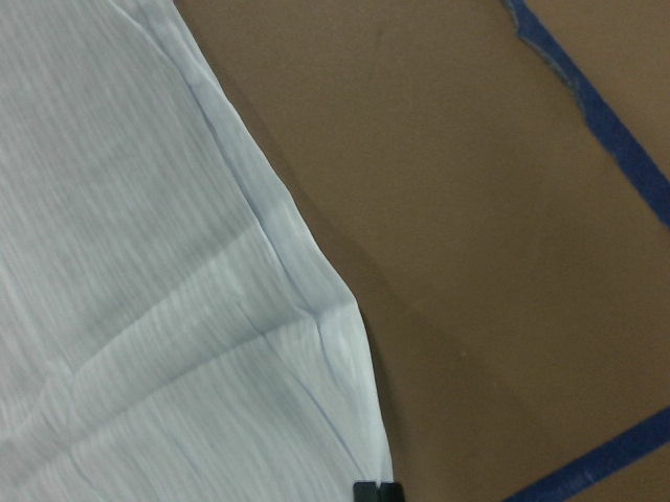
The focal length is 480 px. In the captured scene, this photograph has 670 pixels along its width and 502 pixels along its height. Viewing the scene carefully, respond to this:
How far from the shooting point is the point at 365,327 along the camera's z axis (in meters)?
0.187

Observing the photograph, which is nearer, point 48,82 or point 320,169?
point 320,169

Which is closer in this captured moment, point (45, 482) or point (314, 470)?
point (314, 470)

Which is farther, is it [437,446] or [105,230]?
[105,230]

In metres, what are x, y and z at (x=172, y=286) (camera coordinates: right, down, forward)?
(-0.069, 0.015, 0.204)

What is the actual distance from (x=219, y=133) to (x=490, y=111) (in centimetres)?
10.8

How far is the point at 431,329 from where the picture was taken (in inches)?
7.16

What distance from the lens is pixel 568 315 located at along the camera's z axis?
17.2cm

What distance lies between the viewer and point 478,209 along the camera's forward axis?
0.590 feet

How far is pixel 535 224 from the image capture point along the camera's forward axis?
0.175m

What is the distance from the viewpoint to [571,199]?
173mm

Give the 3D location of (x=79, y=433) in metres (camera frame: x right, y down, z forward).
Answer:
(-0.112, 0.081, 0.211)

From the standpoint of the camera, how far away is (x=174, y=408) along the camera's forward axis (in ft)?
0.661

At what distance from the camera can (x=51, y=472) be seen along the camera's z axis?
213 mm

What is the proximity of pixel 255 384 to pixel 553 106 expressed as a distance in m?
0.154

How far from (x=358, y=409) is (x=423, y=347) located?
0.034 m

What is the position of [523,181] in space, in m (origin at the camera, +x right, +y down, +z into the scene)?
(0.068, -0.025, 0.177)

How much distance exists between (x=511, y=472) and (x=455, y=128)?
0.128 m

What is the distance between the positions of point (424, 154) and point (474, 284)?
2.08 inches

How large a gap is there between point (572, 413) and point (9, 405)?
0.780ft

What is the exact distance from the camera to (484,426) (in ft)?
0.579
